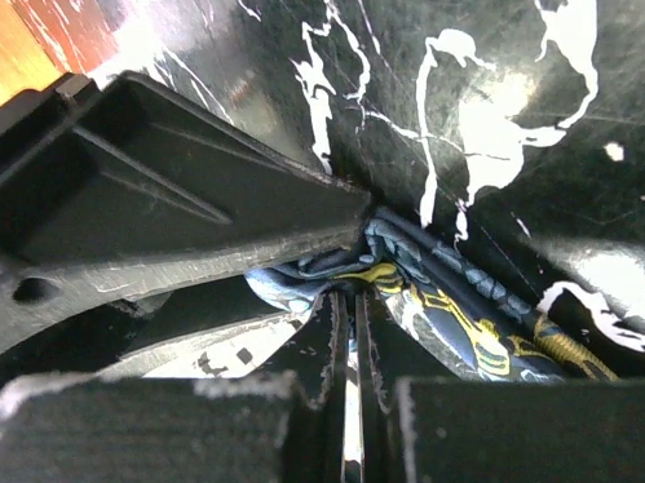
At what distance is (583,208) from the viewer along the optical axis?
8.0cm

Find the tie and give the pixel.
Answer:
[458,320]

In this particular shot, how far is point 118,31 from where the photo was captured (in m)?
0.201

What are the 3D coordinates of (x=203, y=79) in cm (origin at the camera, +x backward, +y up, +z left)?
(-16.9, 5.4, 3.9)

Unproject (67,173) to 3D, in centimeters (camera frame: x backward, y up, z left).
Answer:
(-13.0, 1.7, 6.3)

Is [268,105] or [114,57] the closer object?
[268,105]

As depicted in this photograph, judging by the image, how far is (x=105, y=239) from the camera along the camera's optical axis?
4.84 inches

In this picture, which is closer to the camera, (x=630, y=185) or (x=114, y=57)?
(x=630, y=185)

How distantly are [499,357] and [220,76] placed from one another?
11.4 cm

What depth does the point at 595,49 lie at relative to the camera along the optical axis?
0.060m

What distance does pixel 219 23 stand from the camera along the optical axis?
0.132 meters

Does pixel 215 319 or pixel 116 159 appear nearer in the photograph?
pixel 116 159

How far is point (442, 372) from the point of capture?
3.31 inches

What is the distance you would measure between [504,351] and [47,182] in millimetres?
115

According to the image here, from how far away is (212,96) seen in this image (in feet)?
0.569

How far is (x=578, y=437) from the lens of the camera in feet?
0.103

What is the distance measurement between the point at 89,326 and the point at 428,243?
111mm

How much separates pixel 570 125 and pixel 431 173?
0.038 m
